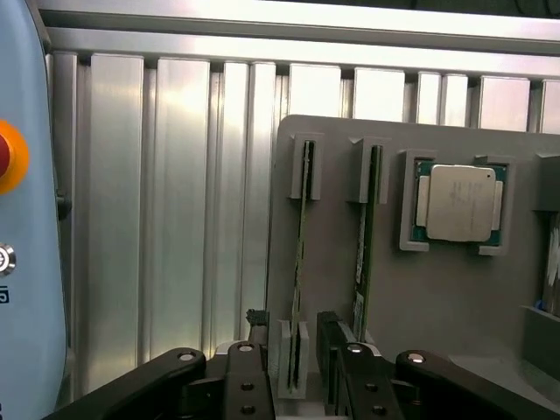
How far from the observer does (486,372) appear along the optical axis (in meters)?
0.201

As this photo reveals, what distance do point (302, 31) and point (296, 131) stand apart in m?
0.063

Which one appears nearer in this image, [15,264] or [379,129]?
[15,264]

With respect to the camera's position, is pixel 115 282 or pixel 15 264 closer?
pixel 15 264

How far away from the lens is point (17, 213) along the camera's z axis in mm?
164

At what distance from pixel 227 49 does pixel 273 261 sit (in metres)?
0.130

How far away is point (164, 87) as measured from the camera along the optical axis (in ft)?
0.673

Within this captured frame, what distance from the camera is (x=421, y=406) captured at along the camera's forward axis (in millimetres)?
98

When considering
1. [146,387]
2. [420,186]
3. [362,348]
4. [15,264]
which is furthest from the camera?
[420,186]

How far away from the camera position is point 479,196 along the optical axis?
7.67 inches

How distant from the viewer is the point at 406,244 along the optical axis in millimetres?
198

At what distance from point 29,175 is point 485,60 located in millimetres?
264

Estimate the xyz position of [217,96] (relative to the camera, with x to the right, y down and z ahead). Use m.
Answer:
(-0.038, -0.072, 0.210)

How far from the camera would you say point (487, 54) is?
21.2 centimetres

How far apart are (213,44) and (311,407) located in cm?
22.7

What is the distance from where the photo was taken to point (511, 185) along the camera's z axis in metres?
0.197

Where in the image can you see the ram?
(304, 237)

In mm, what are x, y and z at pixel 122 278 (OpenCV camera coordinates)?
(-95, 39, 209)
